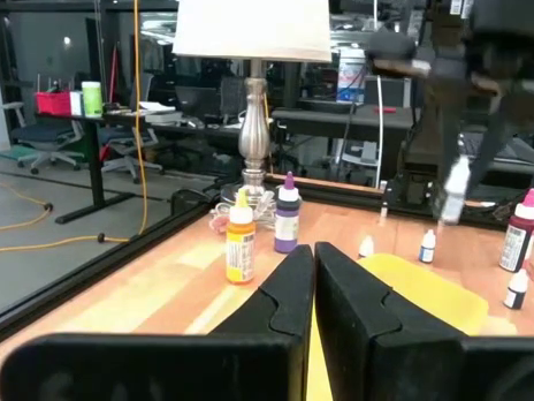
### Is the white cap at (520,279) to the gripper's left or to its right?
Right

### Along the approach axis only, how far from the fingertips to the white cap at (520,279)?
28.1 centimeters

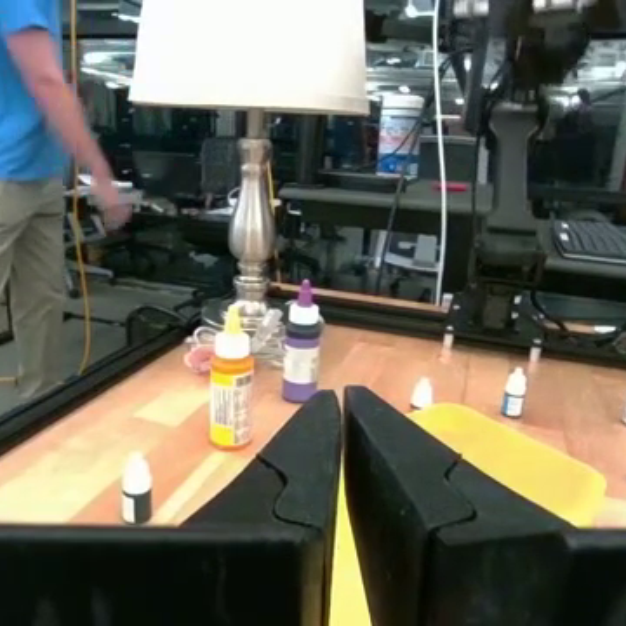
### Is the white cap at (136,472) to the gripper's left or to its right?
Left

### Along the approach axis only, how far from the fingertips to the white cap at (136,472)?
22.0 centimeters

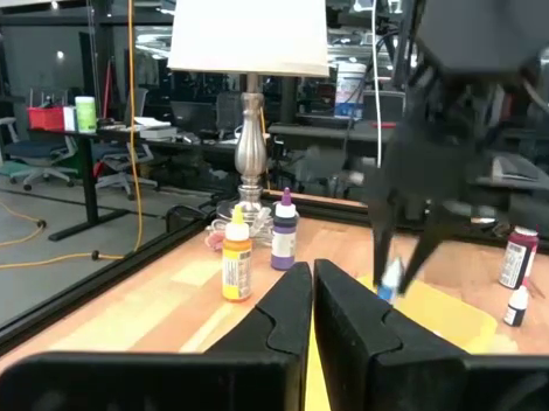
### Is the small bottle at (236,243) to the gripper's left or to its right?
Left

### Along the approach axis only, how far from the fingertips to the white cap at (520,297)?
28.1 centimeters

